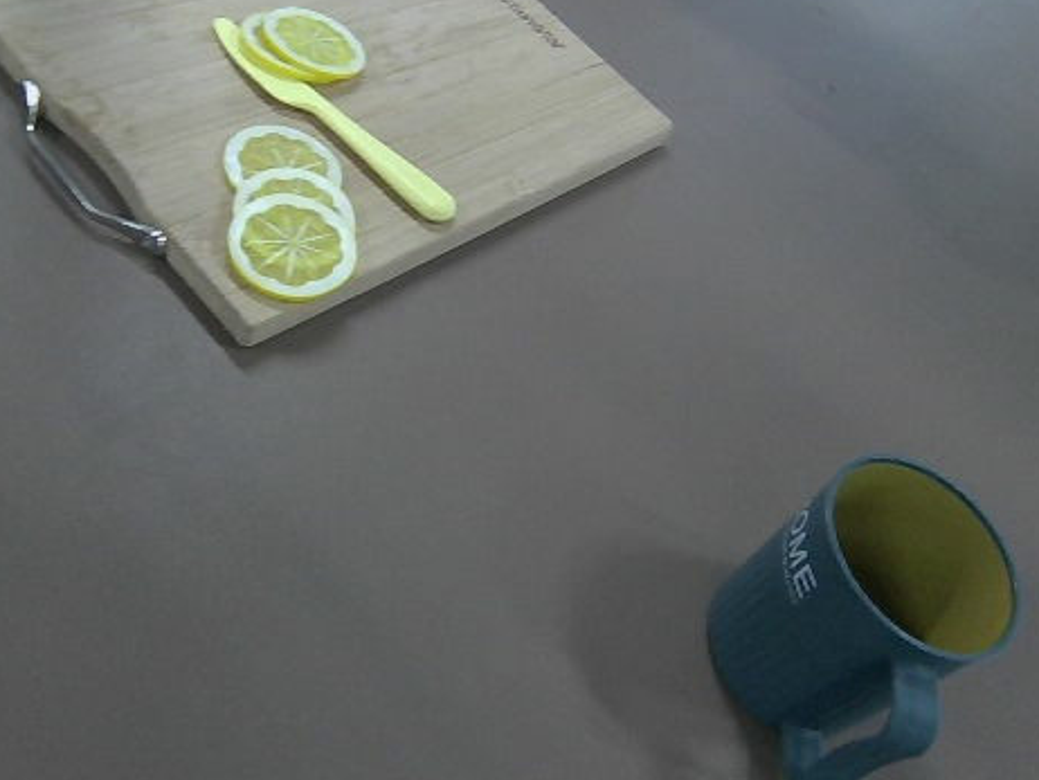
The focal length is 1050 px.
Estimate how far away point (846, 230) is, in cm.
67.7
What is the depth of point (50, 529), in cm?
38.1
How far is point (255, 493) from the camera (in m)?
0.418
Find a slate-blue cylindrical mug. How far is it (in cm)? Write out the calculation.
Pixel: (918, 556)
Edge pixels: (767, 721), (982, 514)
Span in the image = √((982 - 767)² + (721 - 514)²) = 298 px
Actual span ≈ 11.8 cm
Depth = focal length · actual span / span in the image = 1050 · 11.8 / 298 = 41.6 cm
